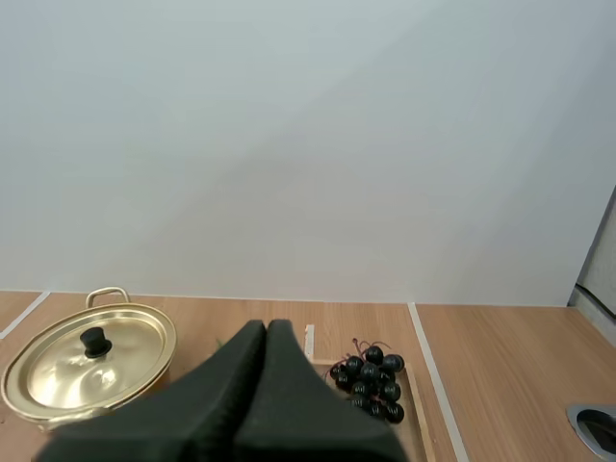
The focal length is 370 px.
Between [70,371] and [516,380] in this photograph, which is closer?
[70,371]

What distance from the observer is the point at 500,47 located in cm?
43.6

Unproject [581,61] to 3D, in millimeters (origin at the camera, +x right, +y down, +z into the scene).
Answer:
(322, -207, 441)

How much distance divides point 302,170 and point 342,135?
0.237 feet

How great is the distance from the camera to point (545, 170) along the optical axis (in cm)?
50.4

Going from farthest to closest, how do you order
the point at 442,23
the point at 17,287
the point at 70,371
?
the point at 17,287
the point at 442,23
the point at 70,371

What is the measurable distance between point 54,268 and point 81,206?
0.136m

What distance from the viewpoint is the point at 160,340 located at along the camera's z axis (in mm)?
437

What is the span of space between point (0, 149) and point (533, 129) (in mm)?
720

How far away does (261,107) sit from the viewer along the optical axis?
47.6cm

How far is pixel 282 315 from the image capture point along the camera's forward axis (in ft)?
1.916

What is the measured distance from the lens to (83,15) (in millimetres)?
432

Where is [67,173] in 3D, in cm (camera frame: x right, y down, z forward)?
(-34.9, -8.7, 52.7)

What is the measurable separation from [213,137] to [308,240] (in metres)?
0.200

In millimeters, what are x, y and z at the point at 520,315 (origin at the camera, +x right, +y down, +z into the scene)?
(328, 128, 585)

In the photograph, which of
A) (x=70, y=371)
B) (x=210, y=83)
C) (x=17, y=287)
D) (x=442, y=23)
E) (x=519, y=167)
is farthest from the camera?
(x=17, y=287)

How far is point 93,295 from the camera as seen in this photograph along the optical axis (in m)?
0.483

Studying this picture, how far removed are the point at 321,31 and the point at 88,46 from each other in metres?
0.284

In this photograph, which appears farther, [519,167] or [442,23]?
[519,167]

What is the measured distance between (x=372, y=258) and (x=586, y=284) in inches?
13.39

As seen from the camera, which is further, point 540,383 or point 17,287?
point 17,287

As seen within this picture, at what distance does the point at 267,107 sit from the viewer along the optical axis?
476mm

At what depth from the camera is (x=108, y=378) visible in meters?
0.380
